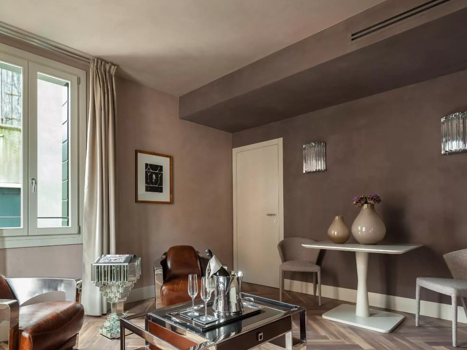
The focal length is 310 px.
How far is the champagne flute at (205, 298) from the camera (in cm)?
188.4
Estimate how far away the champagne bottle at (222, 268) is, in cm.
191.4
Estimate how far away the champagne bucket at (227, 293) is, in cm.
189.0
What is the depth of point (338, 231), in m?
3.404
